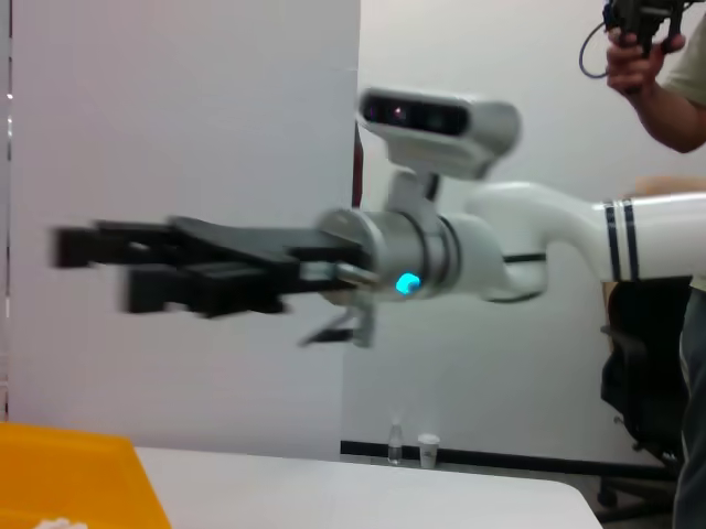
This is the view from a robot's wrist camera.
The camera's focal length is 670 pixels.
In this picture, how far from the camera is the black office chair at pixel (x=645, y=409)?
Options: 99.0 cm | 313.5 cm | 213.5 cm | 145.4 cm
213.5 cm
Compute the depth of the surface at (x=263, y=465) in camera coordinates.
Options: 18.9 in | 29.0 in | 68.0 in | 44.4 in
29.0 in
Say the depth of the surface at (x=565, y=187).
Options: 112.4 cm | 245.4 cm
245.4 cm
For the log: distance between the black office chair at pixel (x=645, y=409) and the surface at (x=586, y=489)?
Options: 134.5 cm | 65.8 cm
65.8 cm
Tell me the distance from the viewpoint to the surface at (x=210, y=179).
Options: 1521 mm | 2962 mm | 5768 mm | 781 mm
781 mm
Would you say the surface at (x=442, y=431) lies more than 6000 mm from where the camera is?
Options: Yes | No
No
